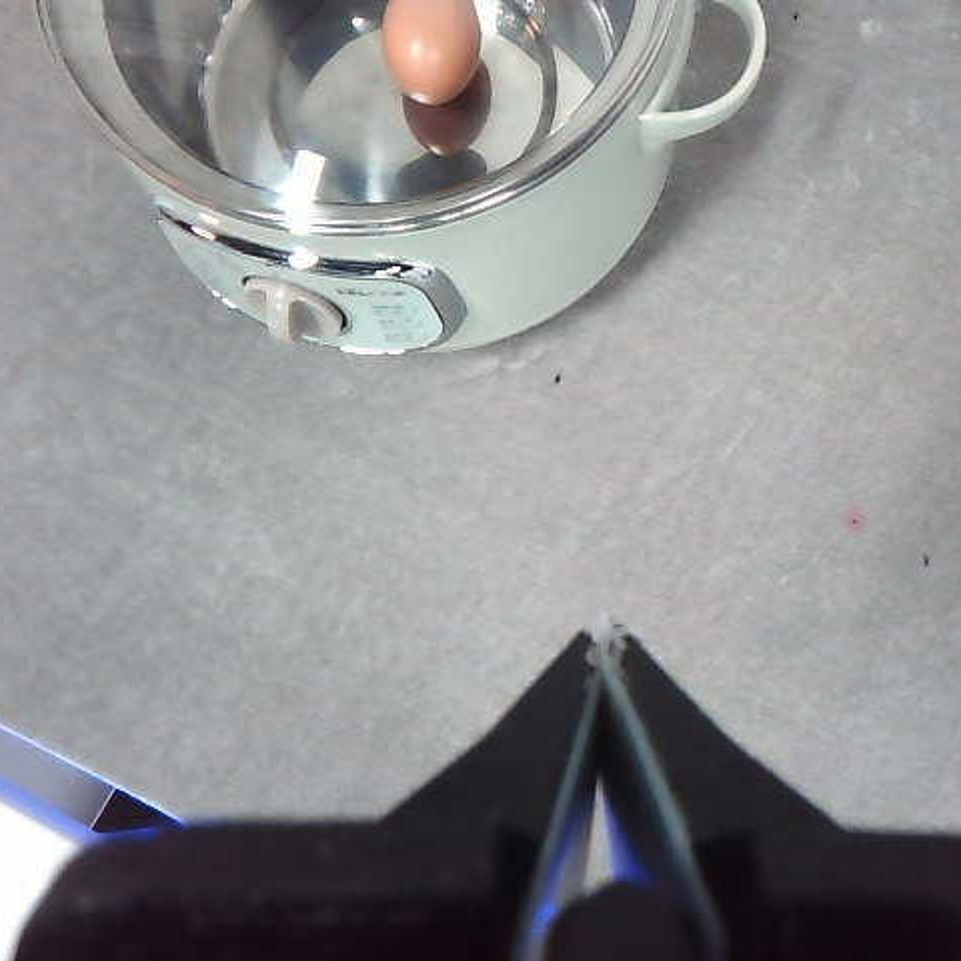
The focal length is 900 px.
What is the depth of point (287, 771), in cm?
40.1
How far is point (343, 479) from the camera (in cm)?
42.8
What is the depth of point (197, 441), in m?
0.431
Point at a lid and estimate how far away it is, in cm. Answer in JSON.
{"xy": [261, 109], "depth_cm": 42.2}
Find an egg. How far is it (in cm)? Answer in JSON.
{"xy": [429, 35], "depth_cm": 38.6}
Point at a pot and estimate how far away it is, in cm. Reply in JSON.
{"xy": [371, 221], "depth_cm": 31.1}
